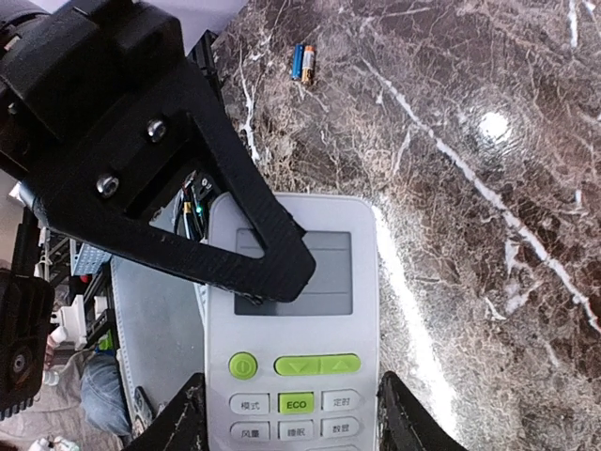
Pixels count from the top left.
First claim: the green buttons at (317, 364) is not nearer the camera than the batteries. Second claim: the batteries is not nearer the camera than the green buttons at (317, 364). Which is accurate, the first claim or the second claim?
The second claim
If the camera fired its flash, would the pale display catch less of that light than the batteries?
No
